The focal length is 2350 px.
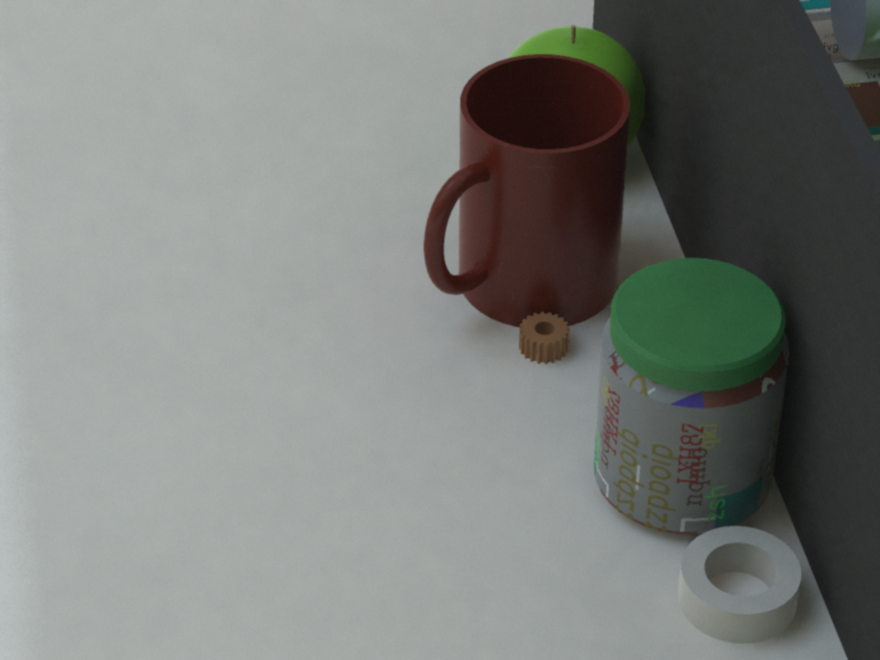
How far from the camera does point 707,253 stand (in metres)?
1.17

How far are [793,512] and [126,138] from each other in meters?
0.44

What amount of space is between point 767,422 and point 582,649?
129 millimetres

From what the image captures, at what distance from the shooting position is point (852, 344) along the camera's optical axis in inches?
37.52

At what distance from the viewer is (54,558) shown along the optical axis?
3.464 ft

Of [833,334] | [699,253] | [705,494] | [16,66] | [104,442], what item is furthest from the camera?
[16,66]

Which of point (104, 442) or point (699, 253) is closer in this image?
point (104, 442)

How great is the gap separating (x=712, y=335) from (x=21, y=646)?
328 mm

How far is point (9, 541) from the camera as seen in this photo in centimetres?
106.4

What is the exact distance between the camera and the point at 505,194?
1124 millimetres

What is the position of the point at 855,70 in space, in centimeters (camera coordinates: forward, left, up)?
(120.7, -21.4, 13.4)

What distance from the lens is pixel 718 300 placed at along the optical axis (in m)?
1.03

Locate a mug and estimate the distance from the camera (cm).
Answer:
[533, 197], 112.0 cm

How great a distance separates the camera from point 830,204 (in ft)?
3.16

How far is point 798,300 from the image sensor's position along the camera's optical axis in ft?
3.35

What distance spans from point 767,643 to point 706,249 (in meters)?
0.23

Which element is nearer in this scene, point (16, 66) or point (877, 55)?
point (877, 55)

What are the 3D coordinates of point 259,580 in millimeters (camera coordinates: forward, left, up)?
(1046, 80, -112)
